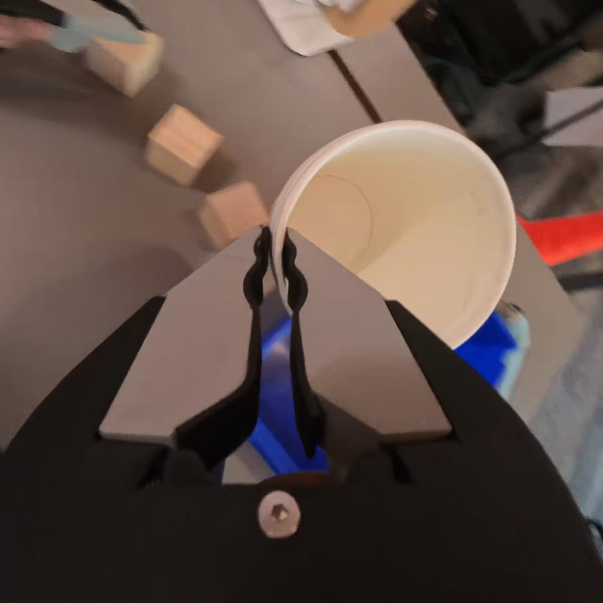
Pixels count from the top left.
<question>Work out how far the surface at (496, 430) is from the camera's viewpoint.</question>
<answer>Roughly 70 millimeters from the viewpoint.</answer>
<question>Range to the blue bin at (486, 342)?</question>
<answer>Close to 483 millimeters.</answer>
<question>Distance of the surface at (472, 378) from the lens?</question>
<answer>It's roughly 79 millimeters from the lens.</answer>
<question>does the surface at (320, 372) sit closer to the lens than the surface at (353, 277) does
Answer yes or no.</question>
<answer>yes</answer>
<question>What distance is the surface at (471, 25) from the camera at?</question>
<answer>1285 millimeters.</answer>
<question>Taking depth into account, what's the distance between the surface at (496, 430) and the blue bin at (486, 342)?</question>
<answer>Roughly 457 millimeters.</answer>
